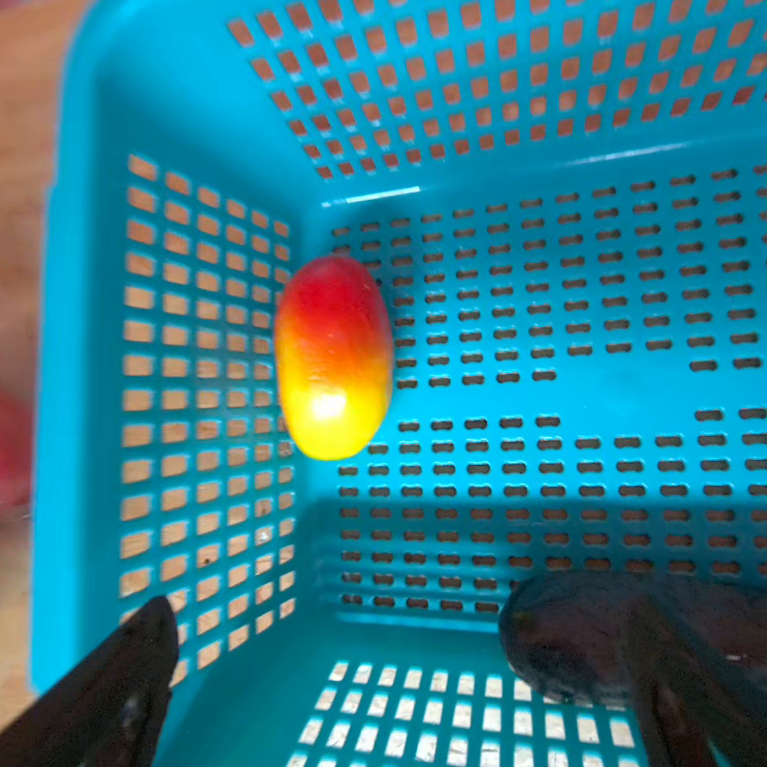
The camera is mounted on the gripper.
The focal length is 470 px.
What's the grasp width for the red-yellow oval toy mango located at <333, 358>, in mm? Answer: 46 millimeters
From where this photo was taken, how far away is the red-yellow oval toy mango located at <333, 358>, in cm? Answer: 17.8 centimeters
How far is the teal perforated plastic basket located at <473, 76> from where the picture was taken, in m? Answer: 0.171 meters
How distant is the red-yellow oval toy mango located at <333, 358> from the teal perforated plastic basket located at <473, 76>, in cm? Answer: 11.0 centimeters
